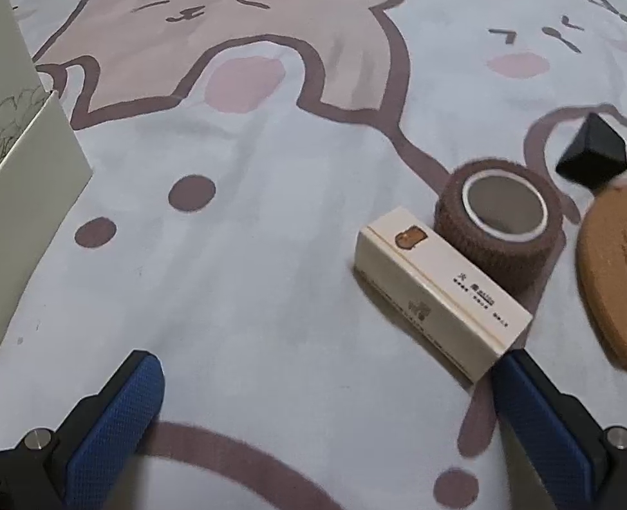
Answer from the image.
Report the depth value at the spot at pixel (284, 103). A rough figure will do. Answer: 19 cm, roughly.
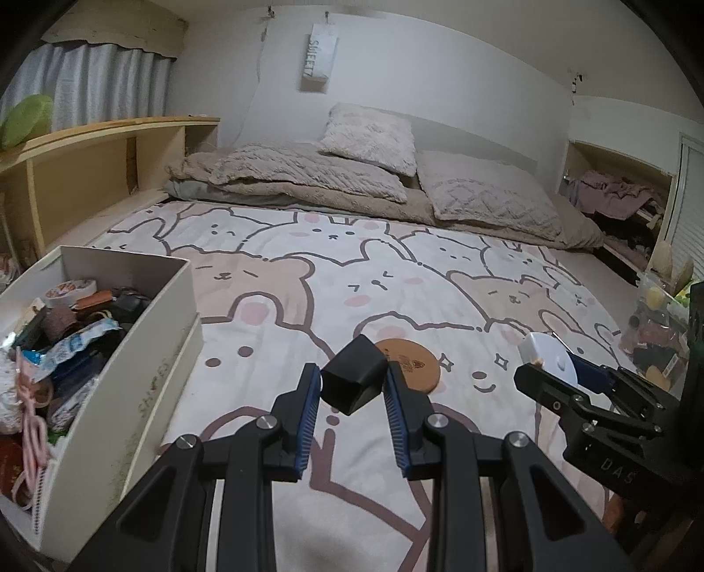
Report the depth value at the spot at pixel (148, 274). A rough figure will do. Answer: 25 cm, roughly.
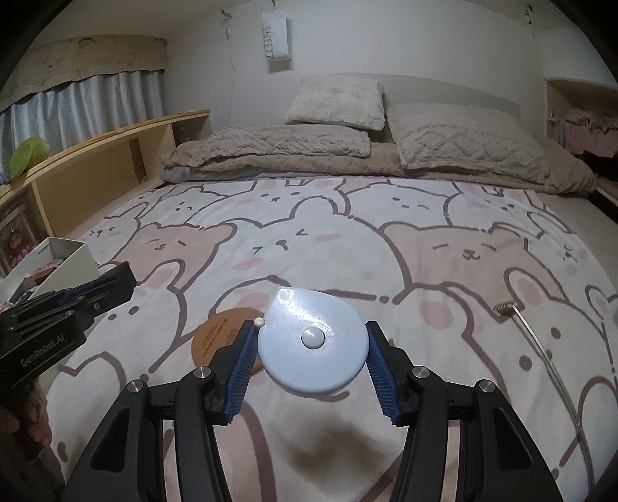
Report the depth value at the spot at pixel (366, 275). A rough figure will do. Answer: 31 cm, roughly.
